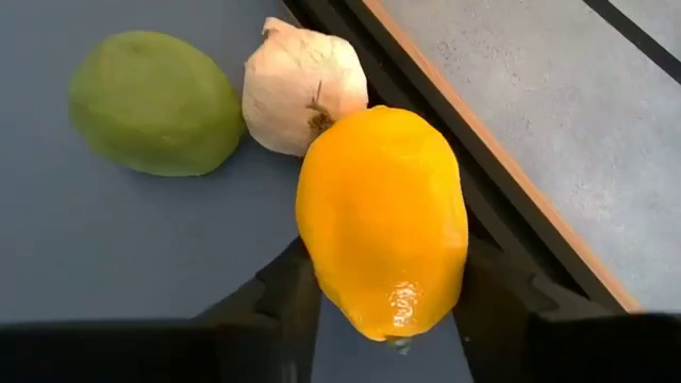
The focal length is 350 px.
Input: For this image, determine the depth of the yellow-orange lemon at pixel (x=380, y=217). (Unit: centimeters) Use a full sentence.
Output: Relative to the camera, the yellow-orange lemon at pixel (x=380, y=217) sits at a depth of 8 cm.
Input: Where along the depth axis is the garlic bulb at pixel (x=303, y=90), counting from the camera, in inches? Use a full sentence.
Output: The estimated depth of the garlic bulb at pixel (x=303, y=90) from the camera is 4 in.
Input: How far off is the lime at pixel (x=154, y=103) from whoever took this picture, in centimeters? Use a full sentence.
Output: From the lens, the lime at pixel (x=154, y=103) is about 10 cm away.
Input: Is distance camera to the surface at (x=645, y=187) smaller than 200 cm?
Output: Yes
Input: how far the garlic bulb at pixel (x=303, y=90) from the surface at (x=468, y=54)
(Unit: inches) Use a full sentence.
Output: The direct distance between the garlic bulb at pixel (x=303, y=90) and the surface at (x=468, y=54) works out to 48 in.
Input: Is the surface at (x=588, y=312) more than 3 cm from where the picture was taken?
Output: Yes
